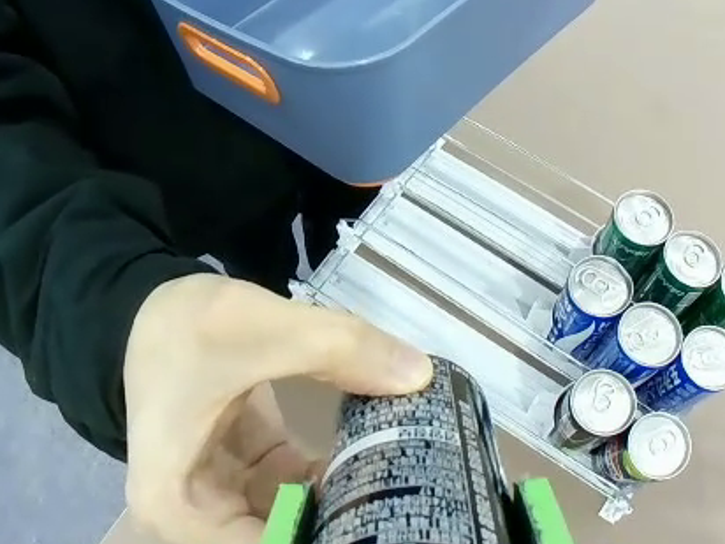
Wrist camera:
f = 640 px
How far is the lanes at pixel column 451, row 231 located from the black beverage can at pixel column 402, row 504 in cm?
around 53.3 centimeters
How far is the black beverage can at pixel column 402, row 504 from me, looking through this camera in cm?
around 12.6 centimeters
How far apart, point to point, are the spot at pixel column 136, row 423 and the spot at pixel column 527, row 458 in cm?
around 44.4 centimeters
